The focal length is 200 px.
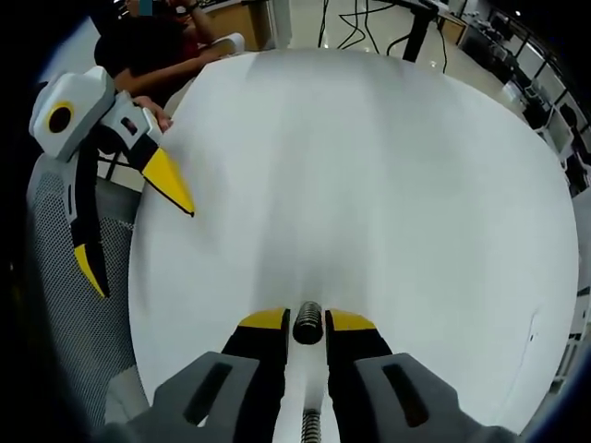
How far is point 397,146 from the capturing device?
17.5 centimetres

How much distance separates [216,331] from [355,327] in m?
0.123

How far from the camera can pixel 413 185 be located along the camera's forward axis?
16.4 centimetres

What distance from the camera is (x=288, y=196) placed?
0.166m

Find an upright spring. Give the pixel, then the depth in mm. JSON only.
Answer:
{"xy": [307, 328], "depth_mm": 95}

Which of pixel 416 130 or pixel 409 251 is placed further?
pixel 416 130

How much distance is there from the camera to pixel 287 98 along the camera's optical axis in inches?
7.79

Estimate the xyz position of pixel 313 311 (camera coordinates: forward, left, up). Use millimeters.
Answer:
(118, -6, -56)

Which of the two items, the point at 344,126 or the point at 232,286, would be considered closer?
the point at 232,286

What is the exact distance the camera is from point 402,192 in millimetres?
162

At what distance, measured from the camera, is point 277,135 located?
0.602 ft

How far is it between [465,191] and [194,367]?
0.261 meters

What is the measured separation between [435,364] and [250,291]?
191mm

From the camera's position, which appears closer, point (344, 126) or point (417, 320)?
point (417, 320)

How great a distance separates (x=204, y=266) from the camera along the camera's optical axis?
0.508ft

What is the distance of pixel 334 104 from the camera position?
0.629 ft

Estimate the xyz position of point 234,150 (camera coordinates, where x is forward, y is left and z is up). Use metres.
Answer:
(0.182, 0.071, 0.077)

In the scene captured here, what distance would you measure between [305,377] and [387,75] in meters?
0.384
